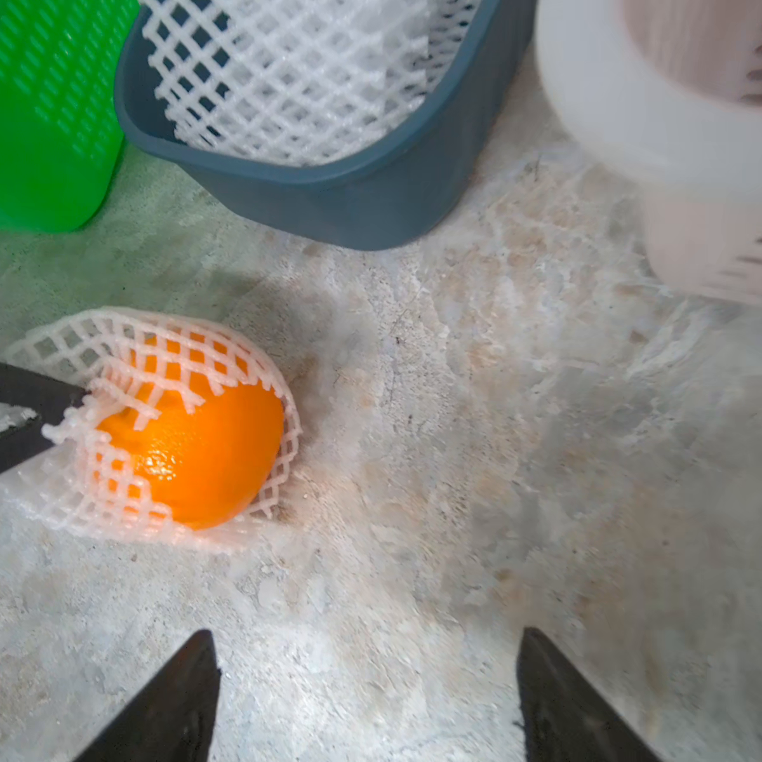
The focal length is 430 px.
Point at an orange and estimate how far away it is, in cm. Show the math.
Position in the image: (204, 453)
Edge pixels: (172, 391), (253, 497)
Size in pixels = √((253 - 172)² + (497 - 391)²) = 133 px
Real size ≈ 4.9 cm
Depth = focal length · real size / size in pixels = 430 · 4.9 / 133 = 15.8 cm
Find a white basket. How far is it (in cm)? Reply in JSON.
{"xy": [666, 77], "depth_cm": 6.6}
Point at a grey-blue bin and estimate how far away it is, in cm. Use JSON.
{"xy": [365, 202], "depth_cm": 15.7}
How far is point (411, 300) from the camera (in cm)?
19.1
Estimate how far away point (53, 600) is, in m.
0.232
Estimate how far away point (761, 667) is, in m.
0.127
